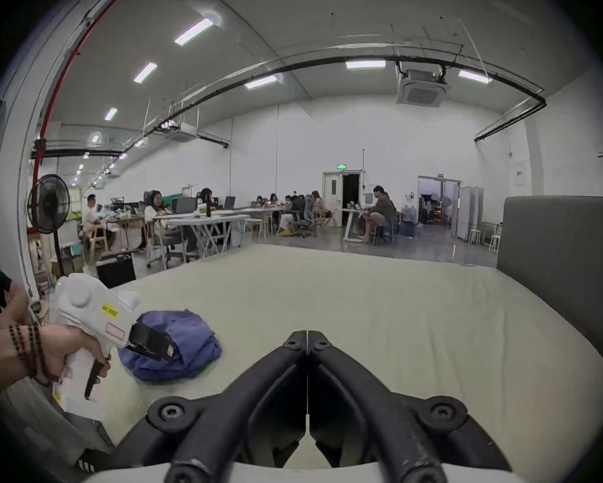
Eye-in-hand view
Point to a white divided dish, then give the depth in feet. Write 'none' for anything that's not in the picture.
none
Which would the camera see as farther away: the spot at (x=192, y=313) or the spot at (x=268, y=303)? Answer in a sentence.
The spot at (x=268, y=303) is more distant.
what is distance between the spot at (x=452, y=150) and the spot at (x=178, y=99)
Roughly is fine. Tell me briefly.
Best guess: 33 ft.
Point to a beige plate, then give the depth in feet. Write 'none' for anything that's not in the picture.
none
